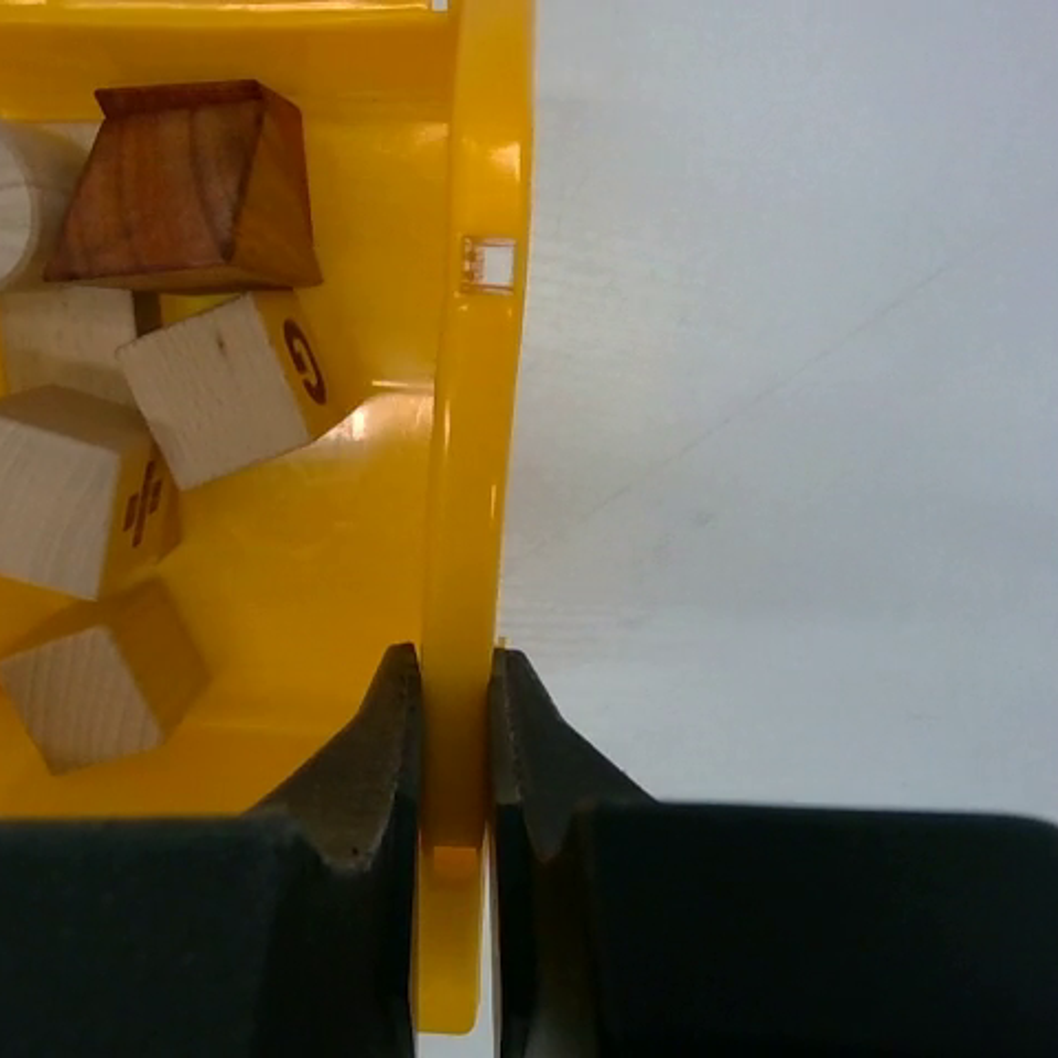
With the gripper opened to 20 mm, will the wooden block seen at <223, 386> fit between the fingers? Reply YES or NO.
NO
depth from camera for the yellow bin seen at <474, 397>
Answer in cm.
10.8 cm
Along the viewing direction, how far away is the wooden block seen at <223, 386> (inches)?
6.4 in
